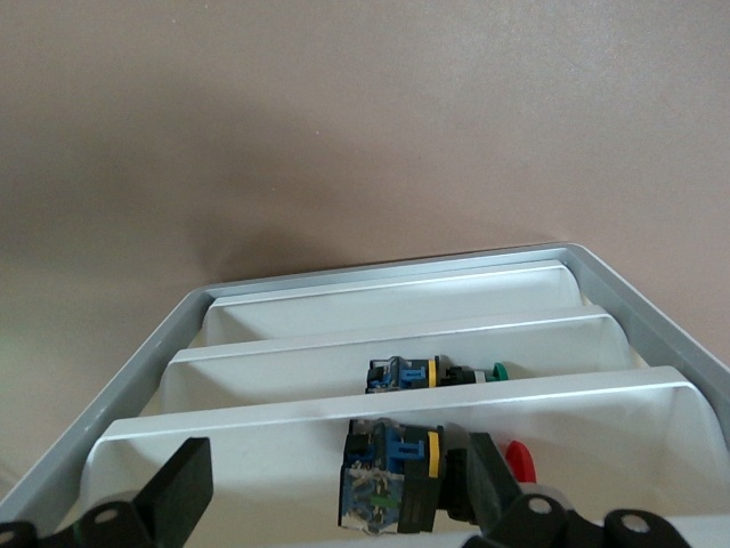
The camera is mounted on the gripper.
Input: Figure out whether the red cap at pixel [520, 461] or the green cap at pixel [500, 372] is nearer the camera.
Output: It looks like the red cap is nearer.
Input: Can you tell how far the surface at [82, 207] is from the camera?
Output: About 31.7 cm from the camera.
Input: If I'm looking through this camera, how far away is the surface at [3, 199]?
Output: It's roughly 31.7 cm from the lens.
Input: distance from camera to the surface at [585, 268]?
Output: It's roughly 27.5 cm from the lens.
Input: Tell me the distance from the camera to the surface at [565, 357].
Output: 24.3 cm from the camera.
